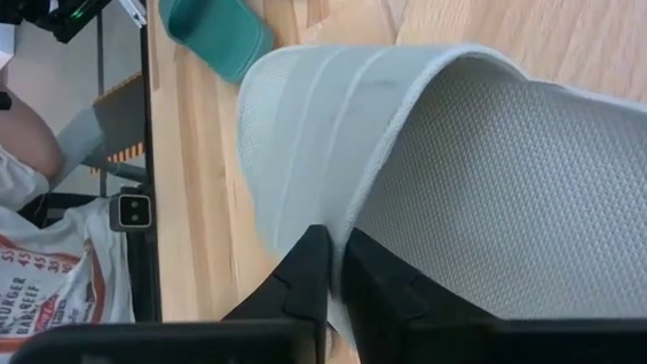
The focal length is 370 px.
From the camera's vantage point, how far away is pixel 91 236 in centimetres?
79.6

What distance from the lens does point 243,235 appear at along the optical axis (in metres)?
0.421

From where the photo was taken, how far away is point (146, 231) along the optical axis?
496mm

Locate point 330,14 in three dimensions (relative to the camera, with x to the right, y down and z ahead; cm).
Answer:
(0.7, -17.8, 39.4)

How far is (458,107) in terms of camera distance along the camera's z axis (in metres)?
0.144

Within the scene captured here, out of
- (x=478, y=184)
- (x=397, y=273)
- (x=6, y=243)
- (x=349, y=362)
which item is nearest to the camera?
(x=397, y=273)

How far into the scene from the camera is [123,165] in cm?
109.0

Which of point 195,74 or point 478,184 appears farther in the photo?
point 195,74

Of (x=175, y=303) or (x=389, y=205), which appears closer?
(x=389, y=205)

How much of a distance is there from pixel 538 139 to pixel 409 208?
5.4cm

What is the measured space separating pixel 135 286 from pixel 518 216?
2.735ft

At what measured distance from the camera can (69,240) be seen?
768 mm

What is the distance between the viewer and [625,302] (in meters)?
0.126

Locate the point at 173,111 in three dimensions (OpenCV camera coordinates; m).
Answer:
(-0.213, -0.100, 0.519)

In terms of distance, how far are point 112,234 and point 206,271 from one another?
500 millimetres

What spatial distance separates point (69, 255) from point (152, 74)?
448 mm

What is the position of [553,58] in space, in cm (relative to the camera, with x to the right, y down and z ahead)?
(16.8, -9.0, 27.8)

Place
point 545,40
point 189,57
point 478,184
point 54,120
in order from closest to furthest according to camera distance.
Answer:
point 478,184 < point 545,40 < point 189,57 < point 54,120

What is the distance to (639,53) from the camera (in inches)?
9.91

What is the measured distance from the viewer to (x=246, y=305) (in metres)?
0.064

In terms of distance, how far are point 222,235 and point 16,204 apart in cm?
62.7

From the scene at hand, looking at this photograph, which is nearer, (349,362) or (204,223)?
(349,362)

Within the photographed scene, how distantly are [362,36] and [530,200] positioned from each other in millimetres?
280
